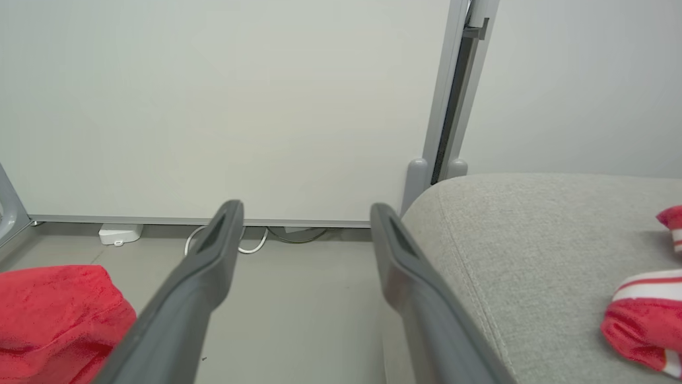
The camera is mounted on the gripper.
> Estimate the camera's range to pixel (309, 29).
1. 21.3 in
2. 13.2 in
1
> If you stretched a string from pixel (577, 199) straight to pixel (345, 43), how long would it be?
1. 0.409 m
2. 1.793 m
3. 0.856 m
1
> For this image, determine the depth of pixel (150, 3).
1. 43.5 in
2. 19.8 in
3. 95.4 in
2
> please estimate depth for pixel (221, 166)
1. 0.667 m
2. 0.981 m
1
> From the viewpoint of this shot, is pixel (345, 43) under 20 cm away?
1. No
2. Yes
1
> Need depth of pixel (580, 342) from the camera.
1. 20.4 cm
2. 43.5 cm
1
